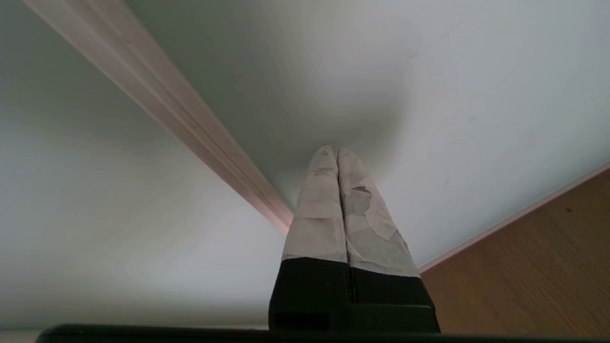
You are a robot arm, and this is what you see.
In camera coordinates, the spot at x=503, y=305 has a depth of 754 millimetres.
The camera is separated from the spot at x=526, y=295 by 756 millimetres.
The vector from the spot at x=522, y=229 to the spot at x=511, y=285 has a length of 154 millimetres.
From the viewpoint of this photo, the spot at x=474, y=286 is 781 millimetres away.
The spot at x=511, y=285 is at a depth of 769 millimetres.
Measured from the camera, the spot at x=584, y=275 is 753 millimetres away.
A string stretched from the spot at x=584, y=275 to the spot at x=474, y=286 would measure 264 millimetres.
